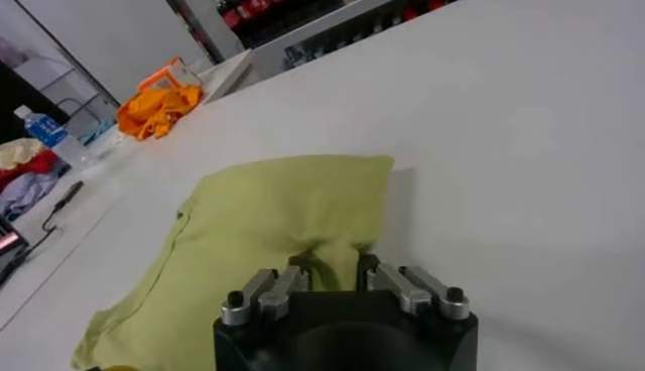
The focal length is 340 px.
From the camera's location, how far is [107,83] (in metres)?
2.483

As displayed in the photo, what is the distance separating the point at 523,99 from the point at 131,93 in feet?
9.239

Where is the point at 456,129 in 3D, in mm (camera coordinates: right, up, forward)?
(113, 52, 289)

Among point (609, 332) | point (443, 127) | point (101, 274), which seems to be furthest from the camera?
point (101, 274)

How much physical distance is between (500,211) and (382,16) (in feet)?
3.672

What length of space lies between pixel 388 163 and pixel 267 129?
258 mm

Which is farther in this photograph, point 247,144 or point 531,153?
point 247,144

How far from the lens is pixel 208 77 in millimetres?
975

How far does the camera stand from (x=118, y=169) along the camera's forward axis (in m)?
0.766

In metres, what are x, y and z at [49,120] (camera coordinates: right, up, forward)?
(-0.779, 0.194, 0.934)

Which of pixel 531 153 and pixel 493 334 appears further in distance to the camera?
pixel 531 153

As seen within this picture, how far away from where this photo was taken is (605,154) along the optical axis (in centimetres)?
20.7

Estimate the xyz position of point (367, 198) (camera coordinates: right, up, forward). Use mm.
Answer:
(32, -7, 260)

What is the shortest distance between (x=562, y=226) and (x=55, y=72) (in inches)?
136.73

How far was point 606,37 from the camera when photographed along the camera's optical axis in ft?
0.890

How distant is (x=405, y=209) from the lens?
0.847 ft

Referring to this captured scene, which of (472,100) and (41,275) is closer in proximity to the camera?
(472,100)

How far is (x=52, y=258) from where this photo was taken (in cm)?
58.0

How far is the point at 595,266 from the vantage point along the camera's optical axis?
6.70 inches

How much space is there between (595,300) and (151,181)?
61.5cm

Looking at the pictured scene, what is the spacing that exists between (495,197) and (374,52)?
321 mm

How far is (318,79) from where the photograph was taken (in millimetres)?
514

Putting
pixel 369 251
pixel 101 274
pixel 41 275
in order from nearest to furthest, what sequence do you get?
1. pixel 369 251
2. pixel 101 274
3. pixel 41 275
